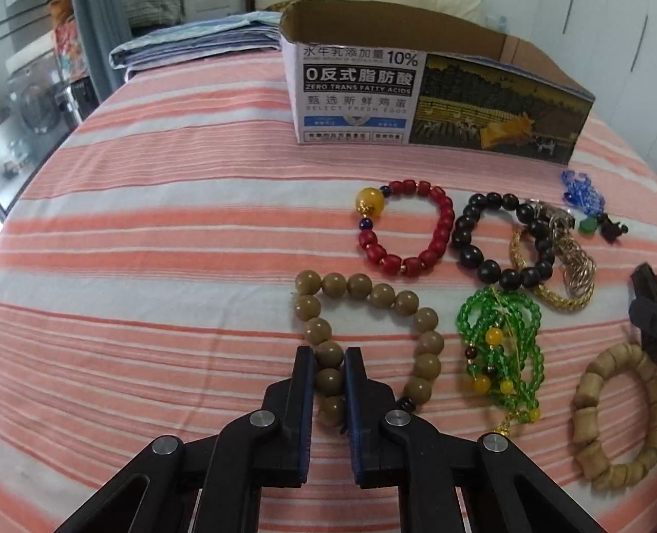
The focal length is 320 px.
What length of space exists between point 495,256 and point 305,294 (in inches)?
4.44

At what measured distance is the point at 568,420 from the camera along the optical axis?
0.11 m

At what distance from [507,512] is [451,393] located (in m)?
0.08

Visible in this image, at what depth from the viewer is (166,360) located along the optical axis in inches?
4.80

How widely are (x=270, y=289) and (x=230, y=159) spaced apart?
0.12 metres

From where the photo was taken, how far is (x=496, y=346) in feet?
0.37

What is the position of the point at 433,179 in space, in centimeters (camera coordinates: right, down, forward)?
(7.4, -6.1, 20.9)

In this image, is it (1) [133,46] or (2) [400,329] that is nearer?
(2) [400,329]

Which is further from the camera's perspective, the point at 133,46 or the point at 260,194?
the point at 133,46

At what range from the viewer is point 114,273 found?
0.15m

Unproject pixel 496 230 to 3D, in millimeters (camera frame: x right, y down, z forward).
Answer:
(107, -24, 181)

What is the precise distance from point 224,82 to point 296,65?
191mm

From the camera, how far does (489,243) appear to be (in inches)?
6.83

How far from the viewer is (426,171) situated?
0.702 ft

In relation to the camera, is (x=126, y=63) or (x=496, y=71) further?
(x=126, y=63)

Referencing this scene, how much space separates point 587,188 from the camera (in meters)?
0.21

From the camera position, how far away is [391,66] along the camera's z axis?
18.0 cm

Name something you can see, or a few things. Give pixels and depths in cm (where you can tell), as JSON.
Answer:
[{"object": "green bead strand", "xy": [504, 348]}, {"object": "black bead bracelet", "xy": [497, 239]}, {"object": "open cardboard box", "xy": [436, 102], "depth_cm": 20.2}, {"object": "olive-brown round-bead bracelet", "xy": [379, 296]}, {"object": "tan barrel-bead bracelet", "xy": [621, 413]}, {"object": "red bead bracelet", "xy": [406, 224]}]
